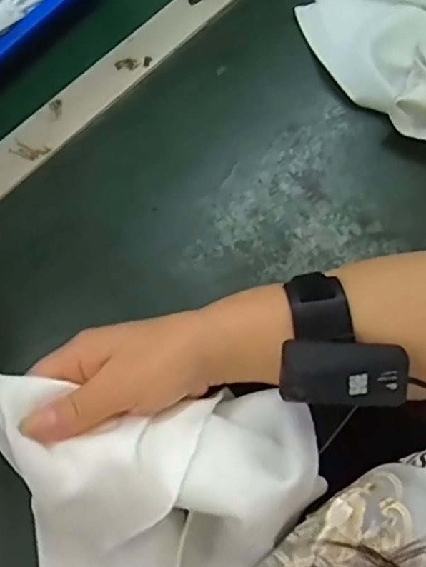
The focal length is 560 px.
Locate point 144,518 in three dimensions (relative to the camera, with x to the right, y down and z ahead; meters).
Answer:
(-0.035, 0.119, 0.320)

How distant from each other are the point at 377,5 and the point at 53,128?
1.002 ft

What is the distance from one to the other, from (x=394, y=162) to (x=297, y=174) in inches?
3.13

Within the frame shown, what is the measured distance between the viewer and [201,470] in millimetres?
330

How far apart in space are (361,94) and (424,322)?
0.681 feet

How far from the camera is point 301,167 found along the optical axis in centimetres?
43.7

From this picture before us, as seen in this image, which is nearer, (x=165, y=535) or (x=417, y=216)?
(x=165, y=535)

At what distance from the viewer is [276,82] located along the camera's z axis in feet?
1.494

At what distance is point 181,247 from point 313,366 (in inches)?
6.39

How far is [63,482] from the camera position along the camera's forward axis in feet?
1.039

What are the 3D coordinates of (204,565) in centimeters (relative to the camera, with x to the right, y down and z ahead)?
(-0.5, 16.6, 37.4)

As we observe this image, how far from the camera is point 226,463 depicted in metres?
0.332

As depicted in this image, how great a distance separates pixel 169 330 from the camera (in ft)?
1.136

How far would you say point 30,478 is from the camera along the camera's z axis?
1.049ft

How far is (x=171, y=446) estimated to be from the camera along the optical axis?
0.331m

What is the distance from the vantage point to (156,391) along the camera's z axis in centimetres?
34.0

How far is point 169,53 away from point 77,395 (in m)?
0.296

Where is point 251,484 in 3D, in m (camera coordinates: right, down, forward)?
(0.021, 0.105, 0.325)

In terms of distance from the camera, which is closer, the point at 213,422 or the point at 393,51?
the point at 213,422

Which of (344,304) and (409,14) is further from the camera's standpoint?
(409,14)

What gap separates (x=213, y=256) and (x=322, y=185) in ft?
0.337
